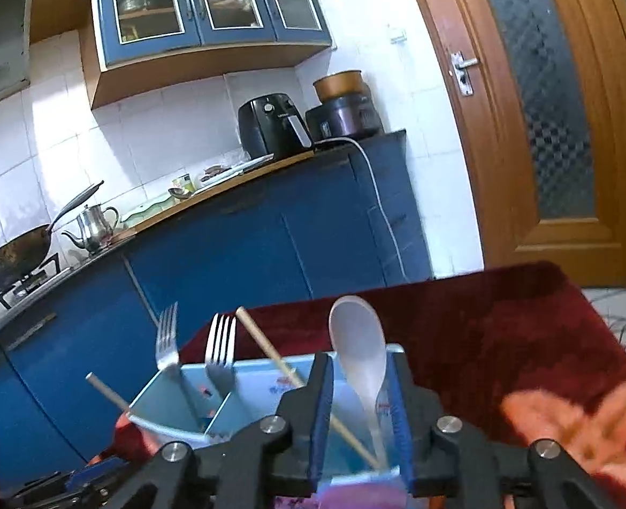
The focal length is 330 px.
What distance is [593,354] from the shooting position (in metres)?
0.194

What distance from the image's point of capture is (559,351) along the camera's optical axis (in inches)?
8.62

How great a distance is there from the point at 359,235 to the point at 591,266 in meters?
0.978

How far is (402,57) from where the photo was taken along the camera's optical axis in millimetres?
1220

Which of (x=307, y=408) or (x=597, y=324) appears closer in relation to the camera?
(x=307, y=408)

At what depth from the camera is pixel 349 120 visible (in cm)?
129.9

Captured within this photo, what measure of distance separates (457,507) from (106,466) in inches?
10.61

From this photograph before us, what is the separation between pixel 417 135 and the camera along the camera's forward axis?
1.364 m

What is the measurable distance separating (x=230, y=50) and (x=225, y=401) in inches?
50.27

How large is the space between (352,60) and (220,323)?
155.1 cm

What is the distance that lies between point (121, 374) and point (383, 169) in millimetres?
1192

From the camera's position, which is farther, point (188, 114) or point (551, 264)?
point (188, 114)

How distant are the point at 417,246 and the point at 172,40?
136.5 cm

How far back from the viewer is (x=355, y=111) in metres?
1.292

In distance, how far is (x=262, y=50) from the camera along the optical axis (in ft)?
3.947

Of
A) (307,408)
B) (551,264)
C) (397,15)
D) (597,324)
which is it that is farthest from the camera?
(397,15)

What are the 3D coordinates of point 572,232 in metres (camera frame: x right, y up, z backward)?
(1.004, 0.111, -0.991)

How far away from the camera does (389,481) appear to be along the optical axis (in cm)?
13.0

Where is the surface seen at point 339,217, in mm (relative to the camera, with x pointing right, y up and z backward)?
(91, 129, -1143)

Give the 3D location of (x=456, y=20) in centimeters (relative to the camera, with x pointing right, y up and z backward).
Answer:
(49.6, 90.4, -91.8)

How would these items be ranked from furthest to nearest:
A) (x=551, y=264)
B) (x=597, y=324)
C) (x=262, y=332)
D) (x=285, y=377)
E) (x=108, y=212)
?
(x=108, y=212) > (x=262, y=332) > (x=551, y=264) > (x=597, y=324) > (x=285, y=377)

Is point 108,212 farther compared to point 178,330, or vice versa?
point 108,212

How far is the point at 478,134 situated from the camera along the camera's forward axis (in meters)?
1.087
